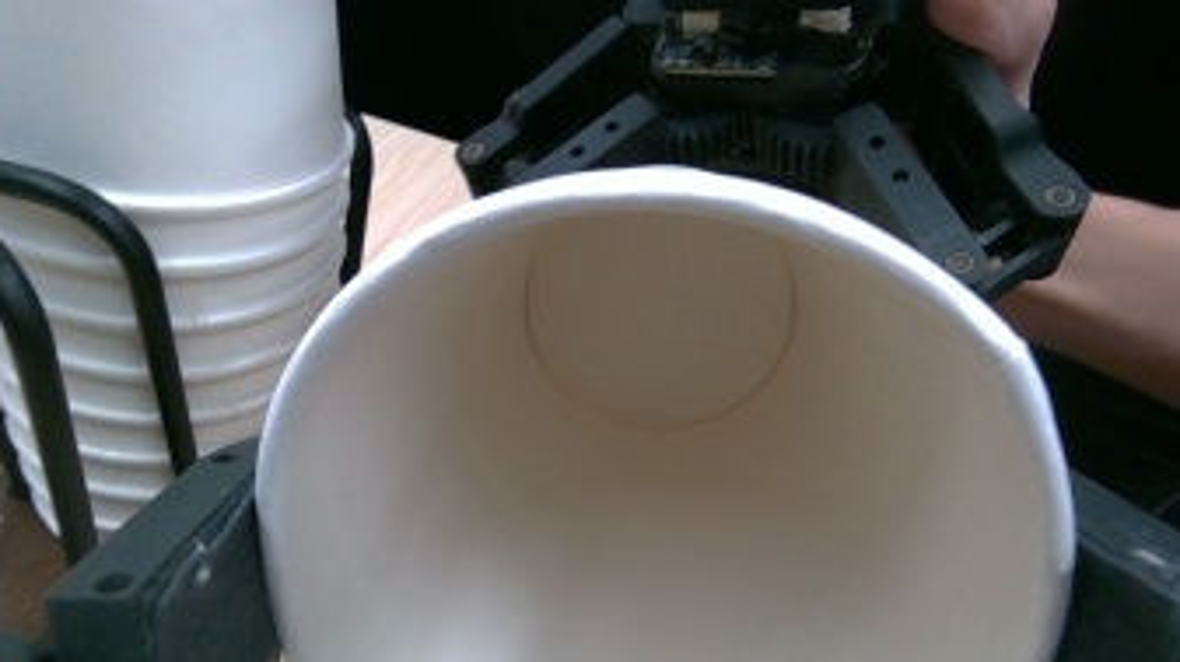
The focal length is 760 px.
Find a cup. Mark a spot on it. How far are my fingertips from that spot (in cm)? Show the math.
Where the fingertips would meet: pixel (608, 464), depth ≈ 11.2 cm
Cup: pixel (618, 656), depth ≈ 10.3 cm
Forward = object depth - fingertip depth = 10.3 - 11.2 = -0.9 cm
Right of the fingertips ≈ 0.0 cm
Down from the fingertips ≈ 2.6 cm
Total distance = sqrt(forward^2 + right^2 + down^2) = sqrt((-0.9)^2 + 0.0^2 + 2.6^2) = 2.8 cm
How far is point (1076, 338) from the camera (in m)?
0.283
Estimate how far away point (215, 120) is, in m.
0.146
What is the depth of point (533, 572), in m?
0.108
